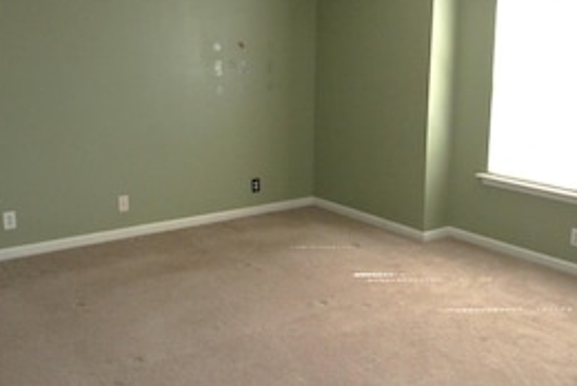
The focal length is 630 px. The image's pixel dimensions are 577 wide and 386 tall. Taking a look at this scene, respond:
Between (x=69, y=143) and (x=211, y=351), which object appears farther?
(x=69, y=143)

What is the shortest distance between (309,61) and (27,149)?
2.37 m

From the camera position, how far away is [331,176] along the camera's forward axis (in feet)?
18.4

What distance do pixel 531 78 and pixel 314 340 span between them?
92.2 inches

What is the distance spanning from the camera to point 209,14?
4.97 meters

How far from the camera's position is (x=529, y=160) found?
4.26 meters

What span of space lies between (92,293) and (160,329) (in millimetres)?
691

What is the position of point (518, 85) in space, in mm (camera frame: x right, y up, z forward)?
(1630, 762, 4238)

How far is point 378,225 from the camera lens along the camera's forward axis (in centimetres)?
515

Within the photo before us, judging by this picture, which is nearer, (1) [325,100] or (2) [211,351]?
(2) [211,351]

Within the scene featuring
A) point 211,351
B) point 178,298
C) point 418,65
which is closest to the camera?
point 211,351

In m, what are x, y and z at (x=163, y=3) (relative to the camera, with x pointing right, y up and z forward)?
(-0.91, 1.42, 4.73)

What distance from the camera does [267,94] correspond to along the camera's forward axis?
5.39 metres

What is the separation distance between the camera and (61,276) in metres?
4.18

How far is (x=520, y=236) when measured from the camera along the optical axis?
14.3 ft

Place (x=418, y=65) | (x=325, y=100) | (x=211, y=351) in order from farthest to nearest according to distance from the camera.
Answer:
(x=325, y=100) → (x=418, y=65) → (x=211, y=351)

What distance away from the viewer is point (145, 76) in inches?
188

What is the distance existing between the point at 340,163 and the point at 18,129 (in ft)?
8.19

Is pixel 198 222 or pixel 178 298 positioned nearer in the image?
pixel 178 298

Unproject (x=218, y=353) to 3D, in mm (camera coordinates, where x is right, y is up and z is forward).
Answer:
(-317, -768, 3148)

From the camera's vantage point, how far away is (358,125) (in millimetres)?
5217

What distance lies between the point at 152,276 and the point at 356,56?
2379 mm

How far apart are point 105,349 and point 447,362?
165 cm
